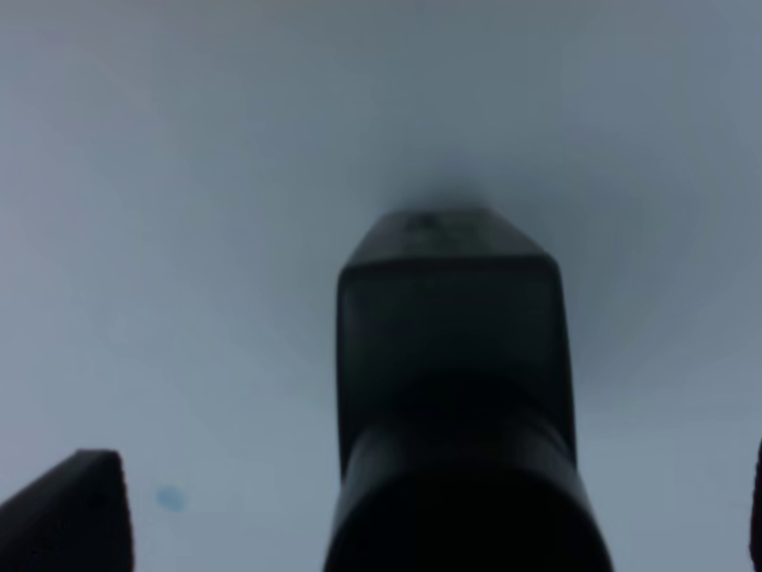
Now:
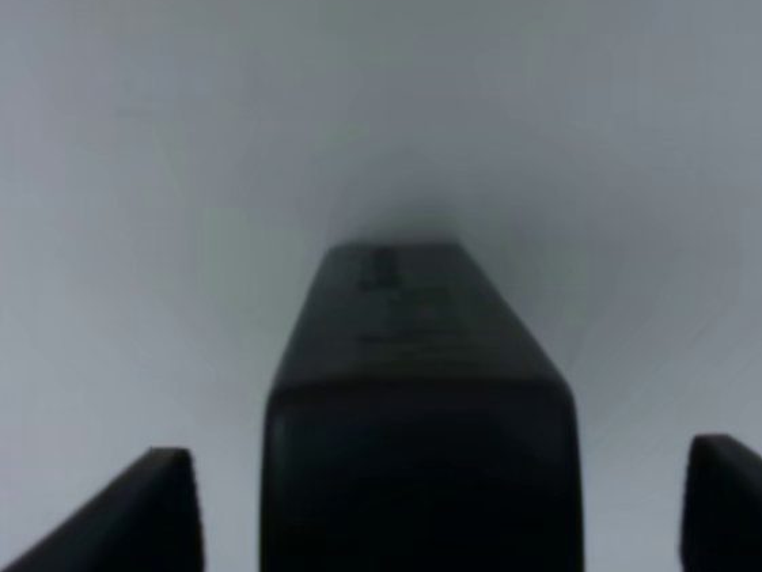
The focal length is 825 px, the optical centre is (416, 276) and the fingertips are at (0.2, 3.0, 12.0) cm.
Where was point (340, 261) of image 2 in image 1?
[390, 220]
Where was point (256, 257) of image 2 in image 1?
[316, 227]
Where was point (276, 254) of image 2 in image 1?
[333, 224]
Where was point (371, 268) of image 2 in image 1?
[415, 221]
